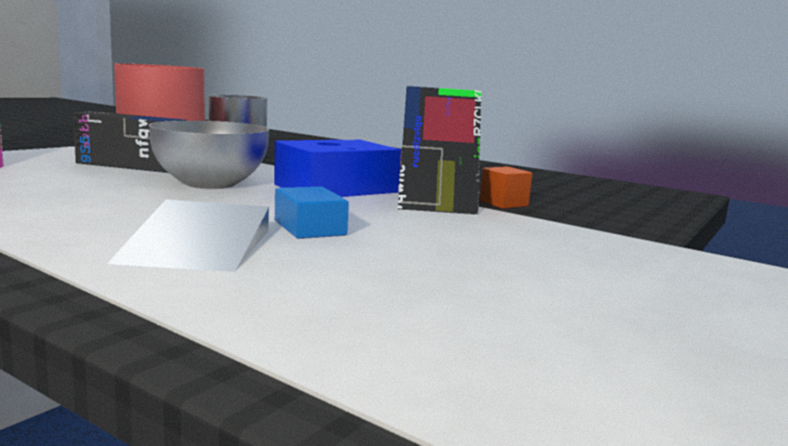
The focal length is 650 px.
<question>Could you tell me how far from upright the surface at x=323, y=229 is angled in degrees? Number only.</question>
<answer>0</answer>
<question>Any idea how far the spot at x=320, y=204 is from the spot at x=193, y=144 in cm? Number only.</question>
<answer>14</answer>
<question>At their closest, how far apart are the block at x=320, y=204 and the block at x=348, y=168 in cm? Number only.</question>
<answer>6</answer>
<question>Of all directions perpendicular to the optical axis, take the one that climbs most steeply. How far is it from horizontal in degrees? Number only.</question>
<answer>76</answer>
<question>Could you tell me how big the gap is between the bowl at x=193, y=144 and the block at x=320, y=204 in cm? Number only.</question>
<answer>8</answer>
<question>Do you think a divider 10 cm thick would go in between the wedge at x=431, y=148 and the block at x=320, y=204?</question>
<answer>No</answer>
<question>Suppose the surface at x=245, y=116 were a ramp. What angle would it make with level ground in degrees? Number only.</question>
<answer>90</answer>
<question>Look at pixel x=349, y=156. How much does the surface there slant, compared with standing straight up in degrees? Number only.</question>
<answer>1</answer>
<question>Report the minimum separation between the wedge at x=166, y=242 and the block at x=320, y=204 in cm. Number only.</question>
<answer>1</answer>
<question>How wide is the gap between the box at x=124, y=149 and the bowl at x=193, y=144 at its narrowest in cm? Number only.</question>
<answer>1</answer>
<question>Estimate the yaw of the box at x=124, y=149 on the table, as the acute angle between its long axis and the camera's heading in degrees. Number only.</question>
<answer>79</answer>
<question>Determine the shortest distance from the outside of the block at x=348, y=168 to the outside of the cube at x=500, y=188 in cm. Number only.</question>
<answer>7</answer>
